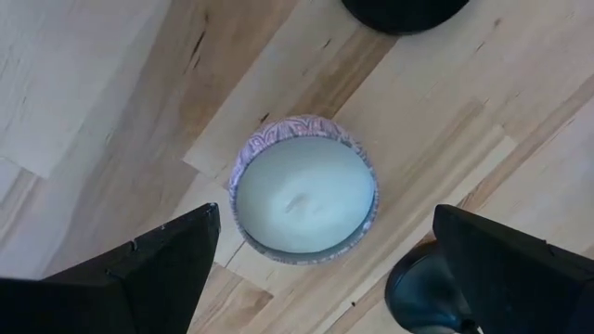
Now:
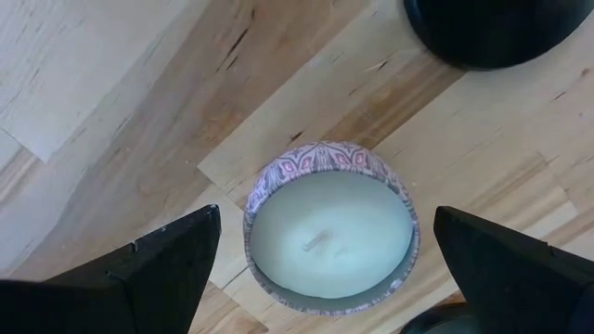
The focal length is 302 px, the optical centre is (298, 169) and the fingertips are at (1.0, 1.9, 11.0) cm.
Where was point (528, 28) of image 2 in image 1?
out of view
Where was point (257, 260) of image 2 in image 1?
[246, 227]
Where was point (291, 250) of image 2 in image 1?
[274, 215]
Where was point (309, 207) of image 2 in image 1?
[282, 174]
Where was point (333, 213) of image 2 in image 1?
[304, 175]
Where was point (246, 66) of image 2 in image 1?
[209, 64]
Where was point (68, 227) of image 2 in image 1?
[77, 235]
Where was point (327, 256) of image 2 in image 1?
[307, 215]
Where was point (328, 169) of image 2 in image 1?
[288, 137]
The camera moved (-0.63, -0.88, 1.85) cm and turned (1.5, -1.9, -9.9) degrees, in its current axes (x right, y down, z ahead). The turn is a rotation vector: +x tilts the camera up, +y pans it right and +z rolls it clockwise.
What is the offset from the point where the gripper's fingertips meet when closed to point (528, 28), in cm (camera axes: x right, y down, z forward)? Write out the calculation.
Same point in image 1: out of view, so can't triangulate
Depth ≈ 10.2 cm
Right of the camera = (x - centre x) × depth / focal length = (528 - 298) × 10.2 / 302 = 7.8 cm
Down from the camera = (y - centre y) × depth / focal length = (28 - 169) × 10.2 / 302 = -4.8 cm
Offset = (right, down, depth) - fingertips = (7.8, -4.8, 10.2) - (1.0, 1.9, 11.0) = (6.8, -6.7, -0.8) cm
Between the fingers? no
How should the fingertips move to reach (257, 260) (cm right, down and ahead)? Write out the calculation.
Same point in image 1: (246, 227)
Lens distortion: small
Without the rotation = (246, 227) rotated by (-1.5, 1.9, 9.9) degrees = (246, 226)
Shift in y = 226 - 260 = -34 px
Pixels from centre = 226 - 169 = 57 px
Depth = (focal length × move down - pixels from centre × move ahead) / shift = (302 × (-0.88) - 57 × 1.85) / (-34) = (-265.76 - 105.45) / (-34) = -371.21 / (-34) = 10.9 cm
Right of the camera = (x - centre x) × depth / focal length = (257 - 298) × 10.9 / 302 = -1.5 cm
Down from the camera = (y - centre y) × depth / focal length = (260 - 169) × 10.9 / 302 = 3.3 cm
Offset = (right, down, depth) - fingertips = (-1.5, 3.3, 10.9) - (1.0, 1.9, 11.0) = (-2.5, 1.4, -0.1) cm
Between the fingers? maybe
